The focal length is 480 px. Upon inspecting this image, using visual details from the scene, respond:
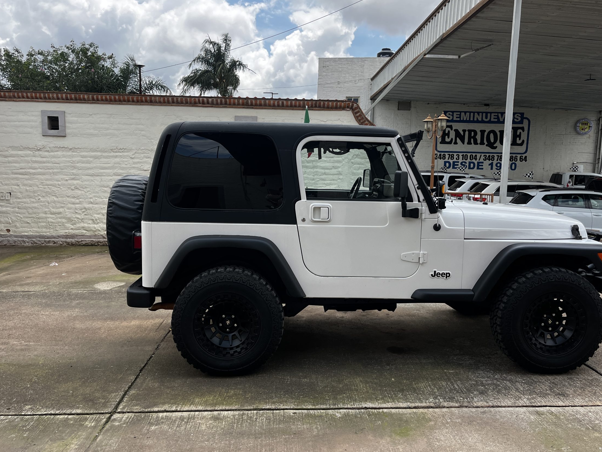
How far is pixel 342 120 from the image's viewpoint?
1005 cm

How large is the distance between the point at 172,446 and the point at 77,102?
9.19m

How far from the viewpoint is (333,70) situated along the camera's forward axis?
23.7 metres

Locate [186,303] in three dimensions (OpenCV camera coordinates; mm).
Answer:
(-863, 588, 3613)

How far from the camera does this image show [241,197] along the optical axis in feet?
12.1

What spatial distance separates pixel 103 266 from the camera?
823 cm

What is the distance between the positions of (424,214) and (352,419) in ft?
5.33

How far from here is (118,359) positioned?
4224 millimetres

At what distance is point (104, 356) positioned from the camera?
4295mm

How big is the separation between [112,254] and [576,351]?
379 centimetres

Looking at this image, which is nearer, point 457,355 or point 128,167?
point 457,355

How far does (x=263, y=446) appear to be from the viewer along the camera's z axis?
287 cm

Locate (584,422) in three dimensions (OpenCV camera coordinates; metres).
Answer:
(1.88, 1.30, 3.08)

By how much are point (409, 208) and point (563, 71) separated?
13.3 m

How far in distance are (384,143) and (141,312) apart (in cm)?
363

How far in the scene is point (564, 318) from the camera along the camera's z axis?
3.76m

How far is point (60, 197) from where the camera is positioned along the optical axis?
10421mm

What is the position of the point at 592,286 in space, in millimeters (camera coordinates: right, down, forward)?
(2317, 482, 3705)

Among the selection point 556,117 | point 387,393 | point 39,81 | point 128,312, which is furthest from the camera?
point 39,81

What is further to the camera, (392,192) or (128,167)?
(128,167)

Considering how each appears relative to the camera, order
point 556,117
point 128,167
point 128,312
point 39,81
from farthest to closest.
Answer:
point 39,81 > point 556,117 > point 128,167 > point 128,312

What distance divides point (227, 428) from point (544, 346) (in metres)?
2.54

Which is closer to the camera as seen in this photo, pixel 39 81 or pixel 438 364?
pixel 438 364
